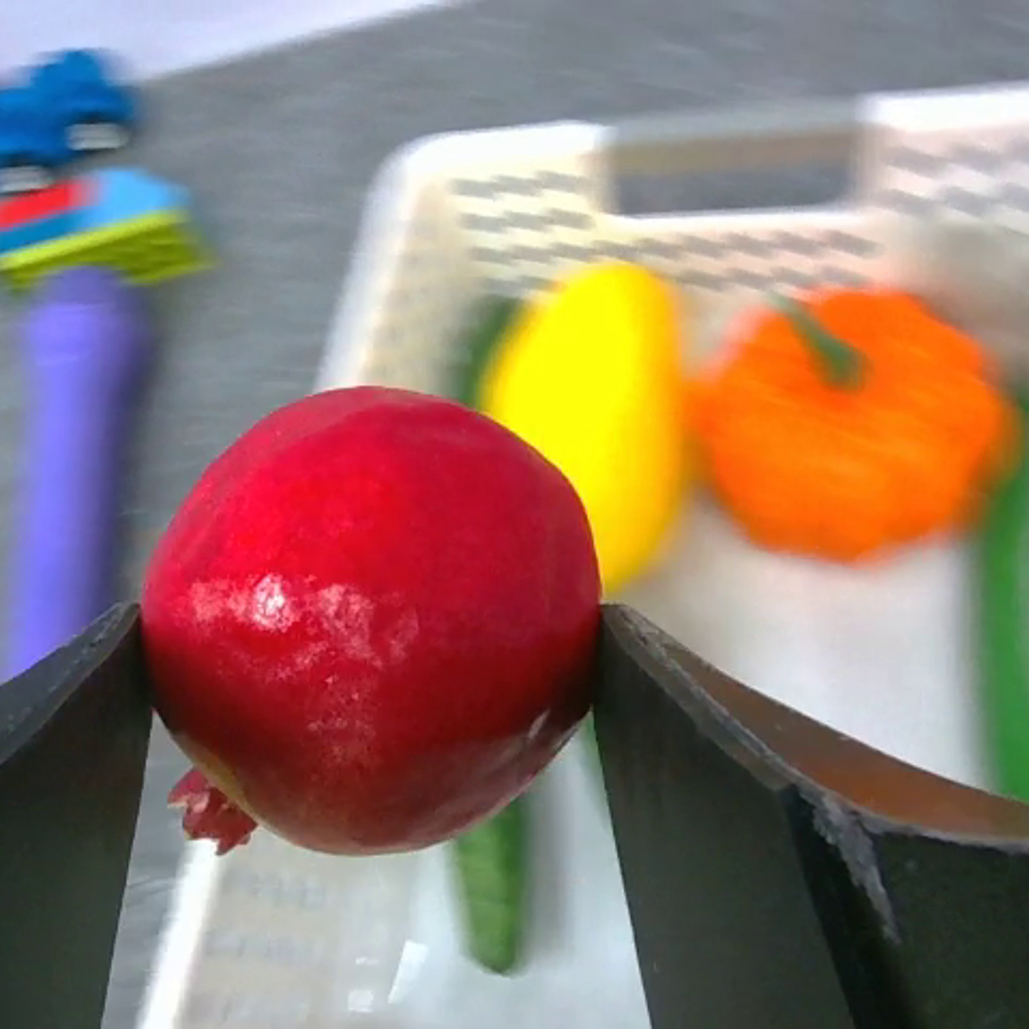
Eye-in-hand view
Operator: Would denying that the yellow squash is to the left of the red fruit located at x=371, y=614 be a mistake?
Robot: No
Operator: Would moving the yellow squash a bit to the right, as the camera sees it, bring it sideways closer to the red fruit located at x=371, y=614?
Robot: No
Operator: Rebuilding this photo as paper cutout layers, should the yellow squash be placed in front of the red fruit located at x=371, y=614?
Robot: No
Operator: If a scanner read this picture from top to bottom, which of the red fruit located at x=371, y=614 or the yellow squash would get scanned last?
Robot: The red fruit
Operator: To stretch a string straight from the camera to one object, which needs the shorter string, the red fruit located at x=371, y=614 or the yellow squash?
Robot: The red fruit
